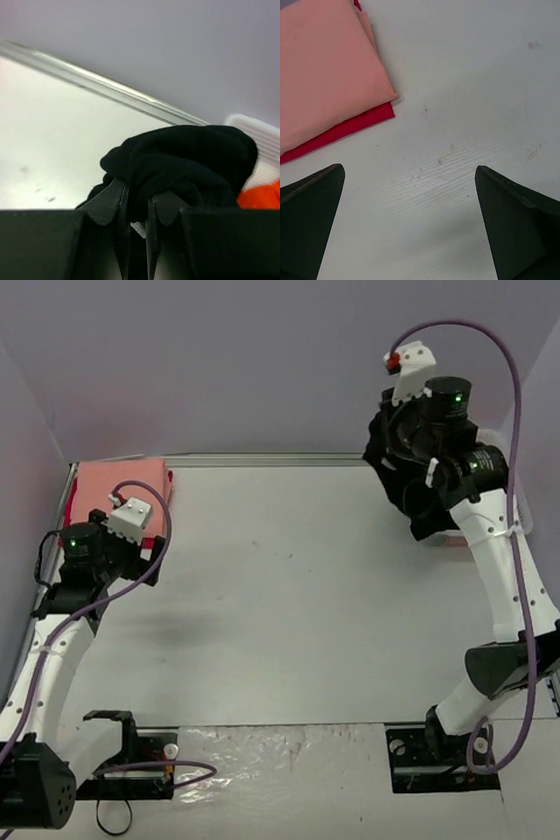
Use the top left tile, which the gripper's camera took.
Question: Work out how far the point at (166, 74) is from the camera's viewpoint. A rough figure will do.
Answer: 54cm

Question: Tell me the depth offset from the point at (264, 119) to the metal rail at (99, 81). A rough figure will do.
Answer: 9cm

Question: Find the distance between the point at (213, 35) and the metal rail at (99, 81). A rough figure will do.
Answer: 34cm

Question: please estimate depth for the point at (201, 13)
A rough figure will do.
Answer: 38cm

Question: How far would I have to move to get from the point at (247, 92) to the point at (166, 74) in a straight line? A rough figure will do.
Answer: 18cm

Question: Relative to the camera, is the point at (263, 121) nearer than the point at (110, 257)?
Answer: No

